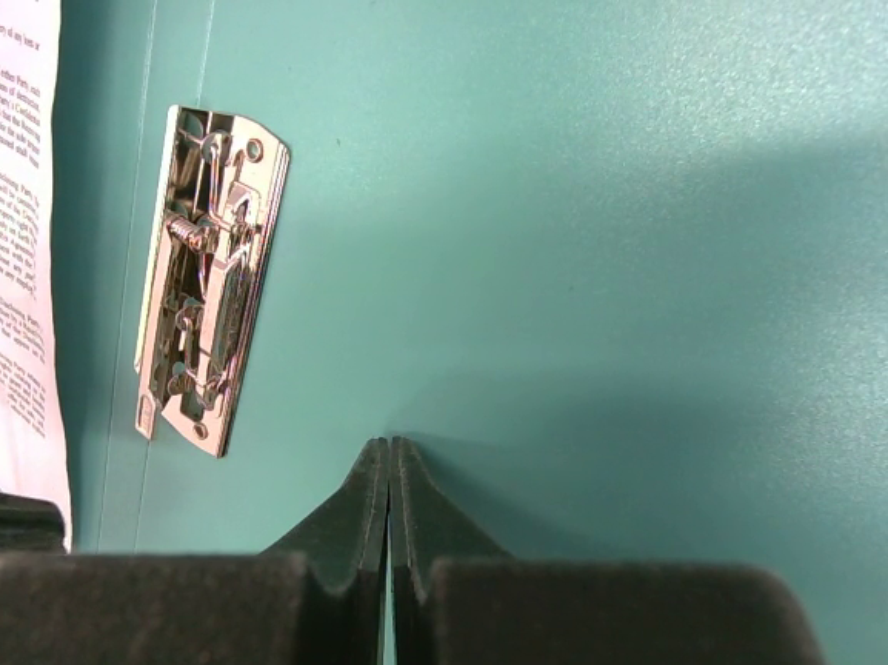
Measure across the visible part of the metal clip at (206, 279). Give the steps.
Actual size ~ 9.5 cm
Opposite edges: (184, 434), (231, 116)
Size in pixels = sqrt((231 - 184)**2 + (434 - 116)**2) = 321 px
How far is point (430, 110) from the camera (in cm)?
12.4
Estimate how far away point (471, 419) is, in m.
0.137
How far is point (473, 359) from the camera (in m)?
0.133
